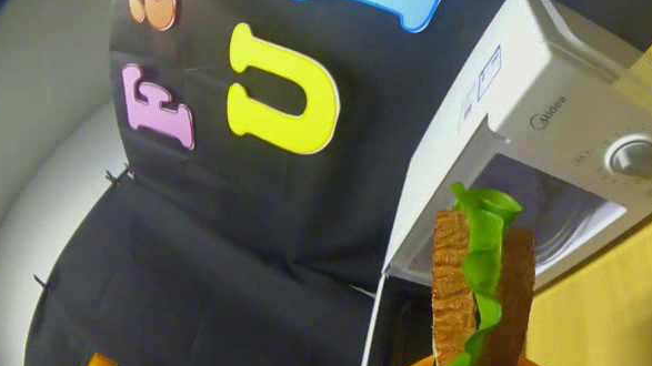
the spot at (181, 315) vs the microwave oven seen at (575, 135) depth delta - 112.4cm.
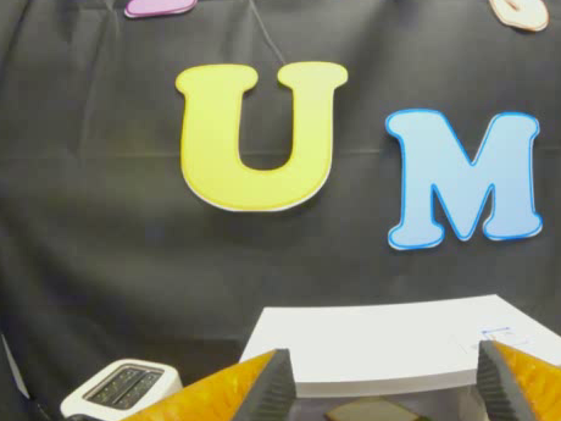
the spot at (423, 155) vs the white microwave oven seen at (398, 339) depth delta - 25.9cm.
